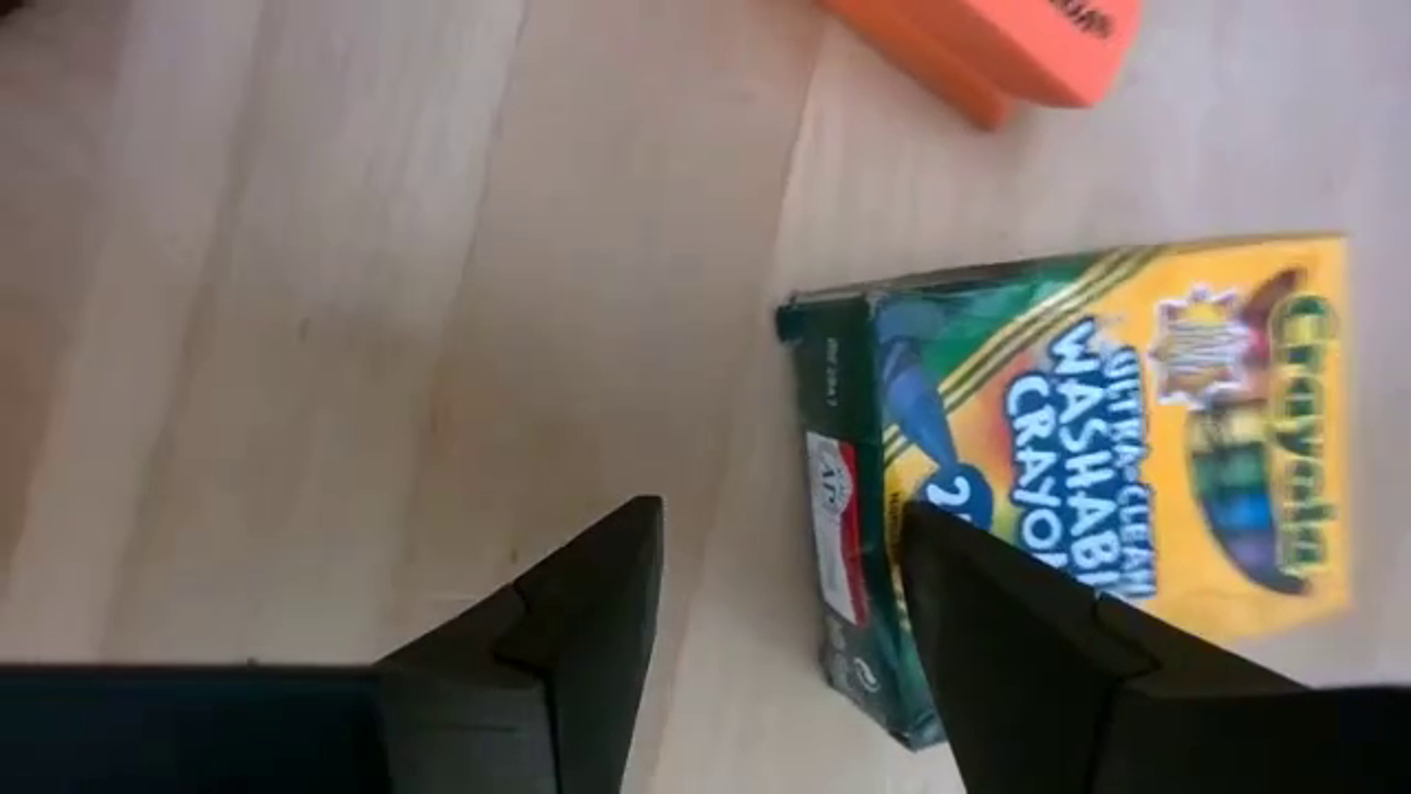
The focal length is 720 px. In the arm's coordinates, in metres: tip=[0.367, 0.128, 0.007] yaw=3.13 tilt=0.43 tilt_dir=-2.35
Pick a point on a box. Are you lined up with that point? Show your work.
Box: pixel (1101, 442)
Going straight down, the gripper lands at: (745, 511)
Error right in the image: about 0.053 m
Error up in the image: about 0.012 m
Image right, in the arm's axes = (cos(yaw), sin(yaw)) = (cos(3.13), sin(3.13)) = (-1.000, 0.012)
Image up, in the arm's axes = (-sin(yaw), cos(yaw)) = (-0.012, -1.000)
Move = error right * image right + error up * image up = 0.053 * (-1.000, 0.012) + 0.012 * (-0.012, -1.000) = (-0.053, -0.011) m
New position = tip + move = (0.367, 0.128) + (-0.053, -0.011) = (0.314, 0.117) m
Distance to move = sqrt((-0.053)^2 + (-0.011)^2) = 0.054 m
Lined up (within 0.02 m)? 0.054 >= 0.02, so no
